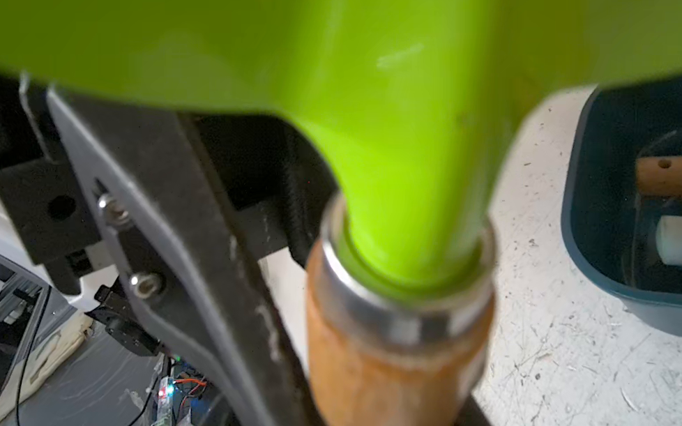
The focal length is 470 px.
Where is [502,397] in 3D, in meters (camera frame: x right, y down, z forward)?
(0.101, 0.105, 0.313)

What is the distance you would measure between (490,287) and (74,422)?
29.65 inches

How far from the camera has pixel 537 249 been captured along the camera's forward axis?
1.145 ft

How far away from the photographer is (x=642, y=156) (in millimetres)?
325

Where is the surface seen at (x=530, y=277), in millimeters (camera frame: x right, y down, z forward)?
(134, 40, 342)

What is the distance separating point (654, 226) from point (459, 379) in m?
0.307

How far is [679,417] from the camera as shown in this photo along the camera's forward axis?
0.251m

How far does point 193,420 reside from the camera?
47.5 cm

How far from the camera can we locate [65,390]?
0.731 meters

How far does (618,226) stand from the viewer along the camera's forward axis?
30.8cm

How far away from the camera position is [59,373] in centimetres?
77.9

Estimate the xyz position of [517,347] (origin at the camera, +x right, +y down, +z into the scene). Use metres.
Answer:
(0.115, 0.079, 0.322)

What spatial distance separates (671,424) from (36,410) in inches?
33.16

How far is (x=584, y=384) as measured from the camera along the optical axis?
0.934ft

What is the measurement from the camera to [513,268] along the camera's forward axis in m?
0.355
